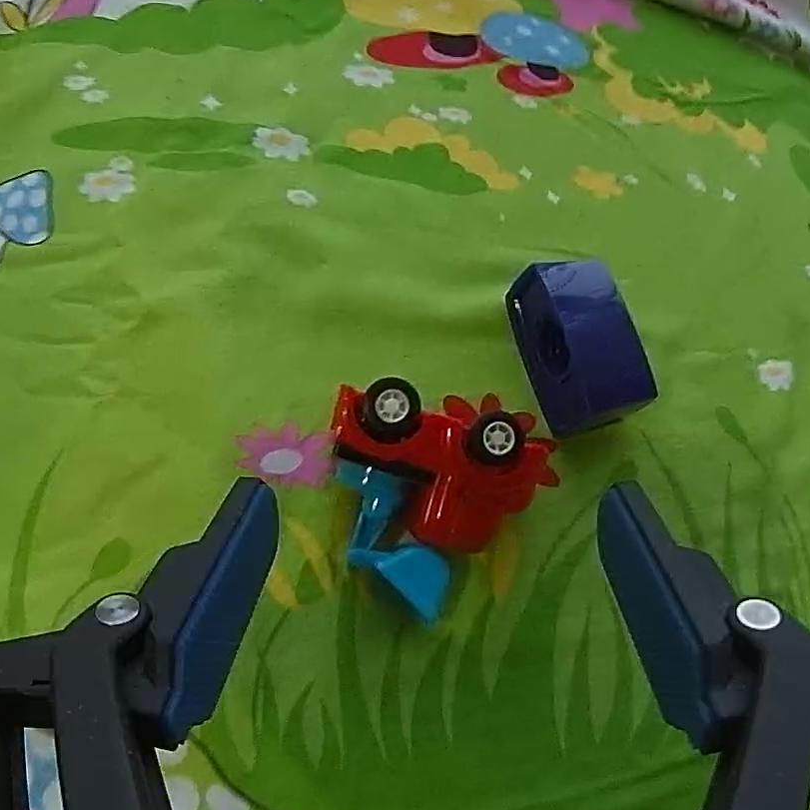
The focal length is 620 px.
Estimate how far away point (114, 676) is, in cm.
6.0
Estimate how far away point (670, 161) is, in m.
0.259
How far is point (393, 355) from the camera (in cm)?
18.2
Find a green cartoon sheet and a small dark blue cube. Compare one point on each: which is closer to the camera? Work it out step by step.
Green cartoon sheet: pixel (93, 125), depth ~ 19.4 cm
Small dark blue cube: pixel (581, 351), depth ~ 17.0 cm
Comparison: 17.0 < 19.4
Closer to the camera: small dark blue cube
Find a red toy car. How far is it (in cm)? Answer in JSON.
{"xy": [475, 463], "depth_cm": 14.0}
